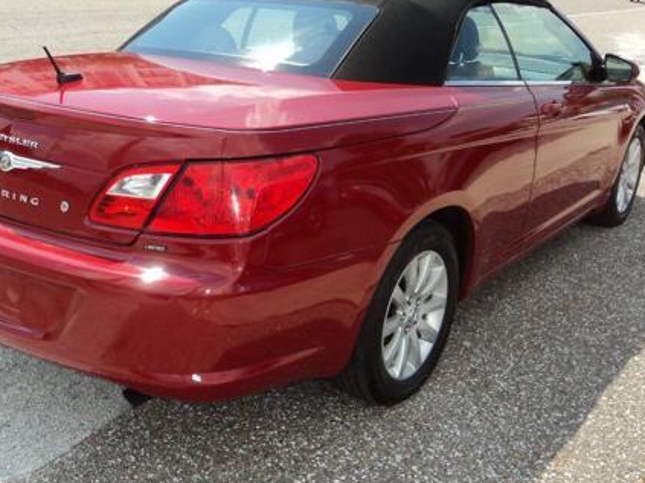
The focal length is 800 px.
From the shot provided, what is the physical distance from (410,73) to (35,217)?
1.52 m

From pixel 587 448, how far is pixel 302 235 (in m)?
1.52

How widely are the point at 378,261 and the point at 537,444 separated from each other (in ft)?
3.35

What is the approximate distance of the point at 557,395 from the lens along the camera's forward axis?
344 centimetres

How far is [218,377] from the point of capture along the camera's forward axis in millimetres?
2337

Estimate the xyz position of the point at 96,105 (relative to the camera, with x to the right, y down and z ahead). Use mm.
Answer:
(-689, -414, 2428)

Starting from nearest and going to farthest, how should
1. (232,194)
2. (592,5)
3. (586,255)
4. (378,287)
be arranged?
(232,194) < (378,287) < (586,255) < (592,5)

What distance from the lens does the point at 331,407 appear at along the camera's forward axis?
315 cm

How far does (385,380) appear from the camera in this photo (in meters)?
3.02

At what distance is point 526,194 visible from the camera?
379 cm

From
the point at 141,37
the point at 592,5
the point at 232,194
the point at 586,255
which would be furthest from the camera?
the point at 592,5

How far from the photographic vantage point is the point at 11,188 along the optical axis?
2511 mm

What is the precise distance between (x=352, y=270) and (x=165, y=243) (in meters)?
0.63

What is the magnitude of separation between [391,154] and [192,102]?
689 mm

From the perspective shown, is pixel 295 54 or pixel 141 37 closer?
pixel 295 54

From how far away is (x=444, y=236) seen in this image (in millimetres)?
3131

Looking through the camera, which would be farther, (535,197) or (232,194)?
(535,197)

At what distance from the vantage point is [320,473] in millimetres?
2773

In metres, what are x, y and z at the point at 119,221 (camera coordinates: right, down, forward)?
(-0.60, -0.06, 2.34)

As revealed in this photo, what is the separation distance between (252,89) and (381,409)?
4.44ft

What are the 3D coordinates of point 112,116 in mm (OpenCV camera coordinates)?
(-624, -370, 2358)

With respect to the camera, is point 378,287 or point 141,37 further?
point 141,37

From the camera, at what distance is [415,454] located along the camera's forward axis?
9.61ft
